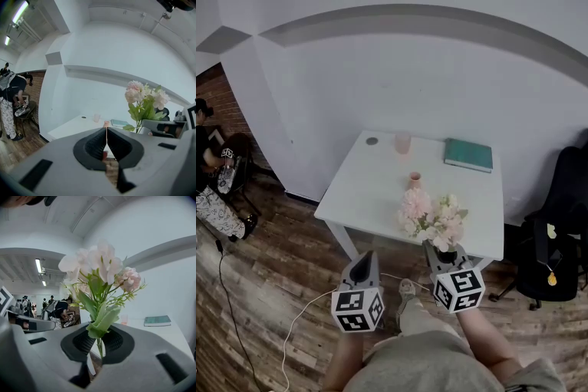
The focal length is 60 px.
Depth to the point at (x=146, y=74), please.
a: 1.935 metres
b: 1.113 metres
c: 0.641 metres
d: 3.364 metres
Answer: c: 0.641 metres
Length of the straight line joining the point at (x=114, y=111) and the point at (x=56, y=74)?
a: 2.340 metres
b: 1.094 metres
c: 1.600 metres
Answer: b: 1.094 metres
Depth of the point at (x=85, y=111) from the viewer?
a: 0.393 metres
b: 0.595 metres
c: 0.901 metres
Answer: c: 0.901 metres
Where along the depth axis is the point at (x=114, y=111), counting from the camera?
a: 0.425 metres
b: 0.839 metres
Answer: b: 0.839 metres
